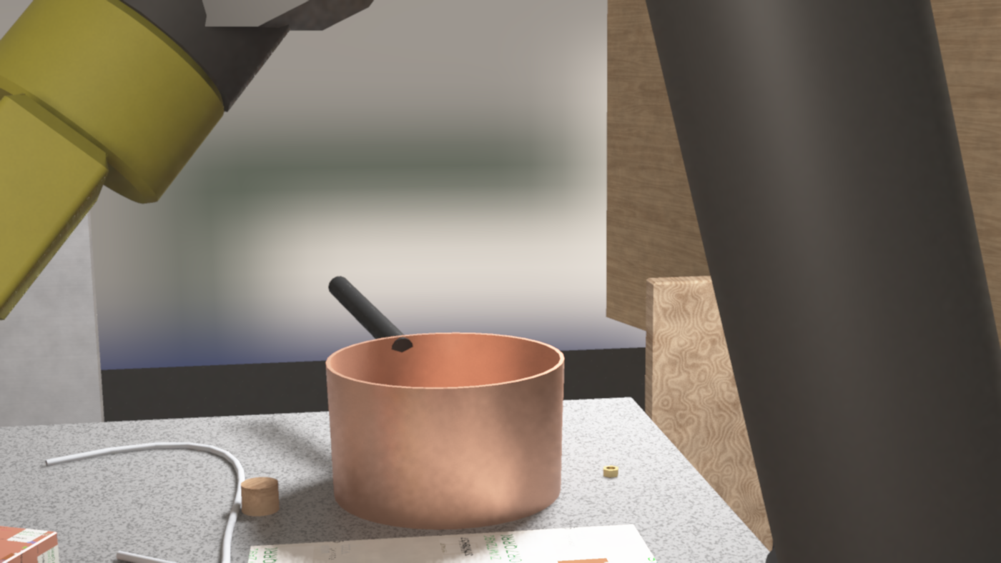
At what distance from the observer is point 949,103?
34.4 cm

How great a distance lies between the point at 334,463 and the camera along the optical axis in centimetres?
107.6

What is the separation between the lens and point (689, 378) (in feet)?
7.883

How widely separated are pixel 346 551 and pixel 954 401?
0.700m

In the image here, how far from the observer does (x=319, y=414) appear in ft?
4.407

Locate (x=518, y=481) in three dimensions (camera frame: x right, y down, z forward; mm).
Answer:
(14, 159, 1031)

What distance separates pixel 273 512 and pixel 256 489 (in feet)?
0.084

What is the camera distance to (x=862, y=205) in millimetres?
327

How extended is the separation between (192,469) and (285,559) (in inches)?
9.63

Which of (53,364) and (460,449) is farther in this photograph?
(53,364)

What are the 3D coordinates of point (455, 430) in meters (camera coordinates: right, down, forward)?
(-0.035, 0.115, 1.001)

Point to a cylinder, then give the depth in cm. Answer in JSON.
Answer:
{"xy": [259, 496], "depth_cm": 104.8}

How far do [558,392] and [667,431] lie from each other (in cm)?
139.0

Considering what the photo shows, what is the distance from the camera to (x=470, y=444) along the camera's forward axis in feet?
3.299

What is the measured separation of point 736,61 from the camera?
32.8 centimetres

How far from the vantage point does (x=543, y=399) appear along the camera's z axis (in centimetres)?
103.9

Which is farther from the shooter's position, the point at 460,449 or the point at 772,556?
the point at 460,449

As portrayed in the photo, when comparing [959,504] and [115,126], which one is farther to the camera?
[115,126]
